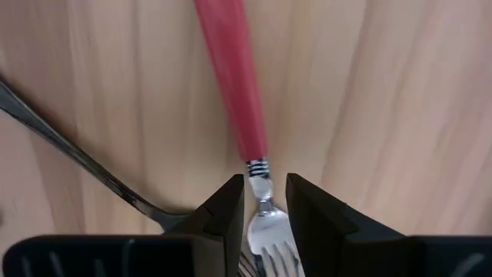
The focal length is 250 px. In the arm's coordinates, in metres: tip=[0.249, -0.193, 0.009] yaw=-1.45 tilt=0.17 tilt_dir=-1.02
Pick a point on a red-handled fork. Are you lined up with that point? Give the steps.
Red-handled fork: pixel (234, 81)
Going straight down, the gripper lands at: (263, 173)
Gap right in the picture ≈ -0.014 m
Gap up in the picture ≈ 0.043 m
Picture right, in the arm's axes = (cos(yaw), sin(yaw)) = (cos(-1.45), sin(-1.45)) = (0.121, -0.993)
Picture up, in the arm's axes = (-sin(yaw), cos(yaw)) = (0.993, 0.121)
Move = gap right × picture right + gap up × picture up = -0.014 × (0.121, -0.993) + 0.043 × (0.993, 0.121) = (0.041, 0.019) m
Target = tip + move = (0.249, -0.193) + (0.041, 0.019) = (0.290, -0.174) m
Distance to move = √(0.041² + 0.019²) = 0.045 m
Lined up (within 0.02 m)? 0.045 ≥ 0.02, so no
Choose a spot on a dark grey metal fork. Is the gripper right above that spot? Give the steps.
Dark grey metal fork: pixel (73, 158)
Going straight down, the gripper lands at: (263, 173)
Gap right in the picture ≈ -0.083 m
Gap up in the picture ≈ 0.010 m
Picture right, in the arm's axes = (cos(yaw), sin(yaw)) = (cos(-1.45), sin(-1.45)) = (0.121, -0.993)
Picture up, in the arm's axes = (-sin(yaw), cos(yaw)) = (0.993, 0.121)
Move = gap right × picture right + gap up × picture up = -0.083 × (0.121, -0.993) + 0.010 × (0.993, 0.121) = (0.000, 0.084) m
Target = tip + move = (0.249, -0.193) + (0.000, 0.084) = (0.249, -0.109) m
Distance to move = √(0.000² + 0.084²) = 0.084 m
Lined up (within 0.02 m)? 0.084 ≥ 0.02, so no
